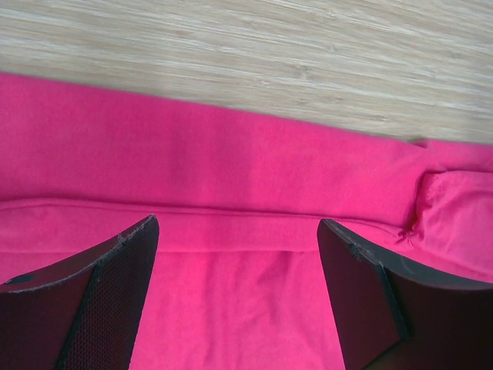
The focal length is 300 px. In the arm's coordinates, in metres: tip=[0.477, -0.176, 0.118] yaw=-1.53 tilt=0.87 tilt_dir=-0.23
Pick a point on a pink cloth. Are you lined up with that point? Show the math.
Pink cloth: pixel (240, 185)
Spot straight below the gripper: (203, 203)
Gap right in the image ≈ 0.031 m
Gap up in the image ≈ 0.014 m
Image right, in the arm's axes = (cos(yaw), sin(yaw)) = (cos(-1.53), sin(-1.53)) = (0.041, -0.999)
Image up, in the arm's axes = (-sin(yaw), cos(yaw)) = (0.999, 0.041)
Move = gap right × image right + gap up × image up = 0.031 × (0.041, -0.999) + 0.014 × (0.999, 0.041) = (0.015, -0.030) m
Target = tip + move = (0.477, -0.176) + (0.015, -0.030) = (0.492, -0.206) m
Distance to move = √(0.015² + (-0.030)²) = 0.034 m
Lined up (within 0.02 m)? 0.034 ≥ 0.02, so no
